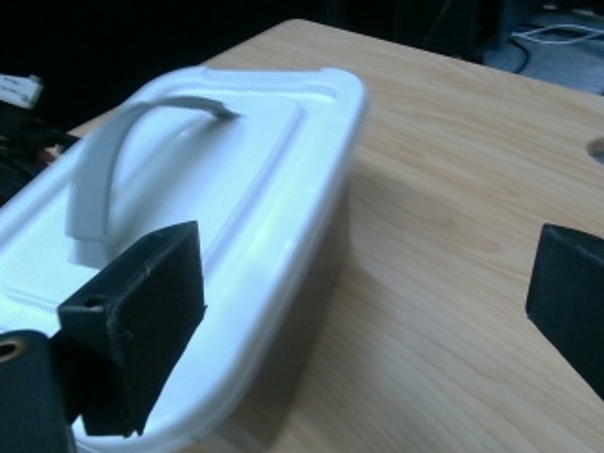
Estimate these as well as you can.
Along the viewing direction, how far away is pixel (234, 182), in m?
0.214
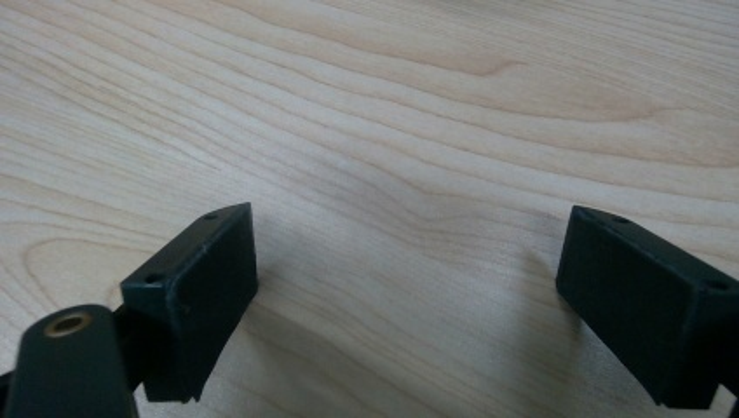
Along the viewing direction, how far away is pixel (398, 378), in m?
0.091
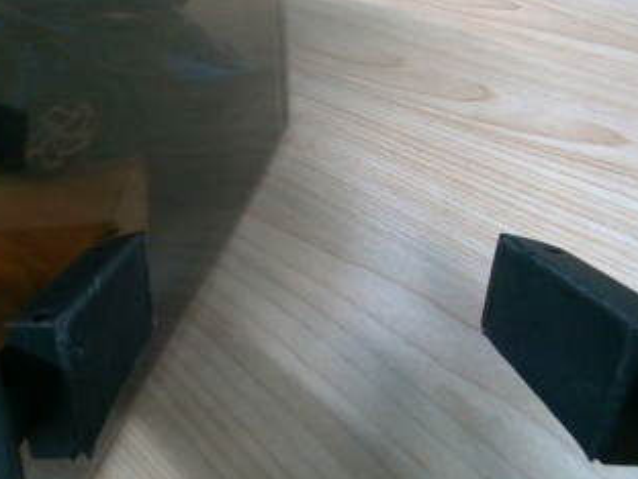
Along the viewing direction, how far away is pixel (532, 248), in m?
0.092
